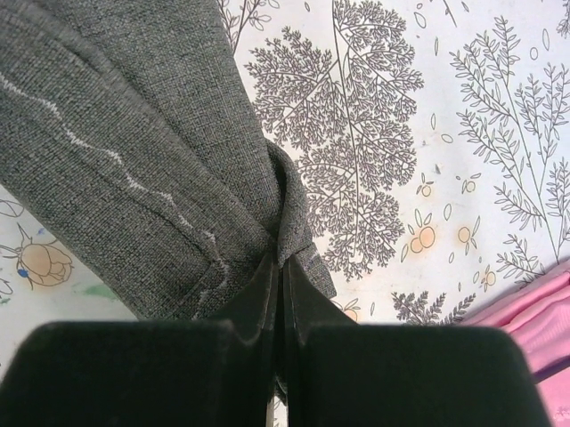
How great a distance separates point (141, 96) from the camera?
0.133 m

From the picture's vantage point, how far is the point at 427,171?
0.590ft

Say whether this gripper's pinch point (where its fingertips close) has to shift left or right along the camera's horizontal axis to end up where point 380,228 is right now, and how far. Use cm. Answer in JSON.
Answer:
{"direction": "right", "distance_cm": 4.9}

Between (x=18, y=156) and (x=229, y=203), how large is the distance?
75 mm

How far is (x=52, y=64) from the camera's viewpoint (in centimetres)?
11.9

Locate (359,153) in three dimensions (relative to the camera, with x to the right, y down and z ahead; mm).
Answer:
(36, -31, 168)

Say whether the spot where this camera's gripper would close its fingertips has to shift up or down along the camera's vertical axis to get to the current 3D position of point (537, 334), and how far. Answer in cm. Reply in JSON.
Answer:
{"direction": "down", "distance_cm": 4.4}

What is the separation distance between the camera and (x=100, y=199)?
0.129 metres

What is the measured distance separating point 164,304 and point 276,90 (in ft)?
0.335

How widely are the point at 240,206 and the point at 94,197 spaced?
2.13 inches

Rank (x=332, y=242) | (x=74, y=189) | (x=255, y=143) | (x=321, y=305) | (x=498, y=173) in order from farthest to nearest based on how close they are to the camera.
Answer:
(x=498, y=173), (x=332, y=242), (x=255, y=143), (x=74, y=189), (x=321, y=305)

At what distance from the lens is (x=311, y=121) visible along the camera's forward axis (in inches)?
6.30

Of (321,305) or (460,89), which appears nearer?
(321,305)

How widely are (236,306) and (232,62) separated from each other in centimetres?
10.5

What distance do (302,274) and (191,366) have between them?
3.41 inches

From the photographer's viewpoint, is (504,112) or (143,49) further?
(504,112)

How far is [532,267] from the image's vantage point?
0.207 m

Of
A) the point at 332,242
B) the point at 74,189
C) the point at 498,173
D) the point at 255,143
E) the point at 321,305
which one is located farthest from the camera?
the point at 498,173

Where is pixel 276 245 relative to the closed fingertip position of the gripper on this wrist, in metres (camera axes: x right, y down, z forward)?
(-0.002, -0.007, -0.003)

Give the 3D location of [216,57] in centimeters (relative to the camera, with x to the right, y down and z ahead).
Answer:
(-2.8, -6.6, 14.3)

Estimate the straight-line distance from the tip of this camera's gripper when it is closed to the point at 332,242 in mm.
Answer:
32

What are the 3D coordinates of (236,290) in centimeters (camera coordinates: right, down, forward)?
(-2.0, 3.0, 14.3)

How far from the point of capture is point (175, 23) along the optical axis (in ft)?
0.443

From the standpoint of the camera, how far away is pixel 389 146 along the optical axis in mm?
172

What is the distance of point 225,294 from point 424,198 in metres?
0.112

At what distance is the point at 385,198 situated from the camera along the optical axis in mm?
175

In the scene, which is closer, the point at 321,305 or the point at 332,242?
the point at 321,305
